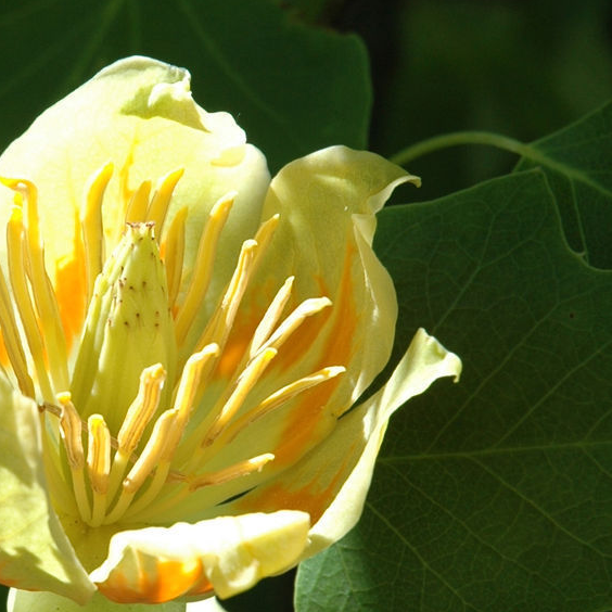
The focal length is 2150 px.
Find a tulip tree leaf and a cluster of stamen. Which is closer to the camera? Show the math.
Tulip tree leaf: at (15, 74), depth: about 28.4 cm
Cluster of stamen: at (165, 392), depth: about 22.6 cm
Comparison: 22.6 < 28.4
Closer: cluster of stamen
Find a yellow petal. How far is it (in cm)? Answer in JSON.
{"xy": [331, 273], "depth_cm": 21.9}
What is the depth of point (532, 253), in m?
0.219
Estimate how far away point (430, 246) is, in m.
0.223
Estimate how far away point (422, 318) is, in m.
0.222
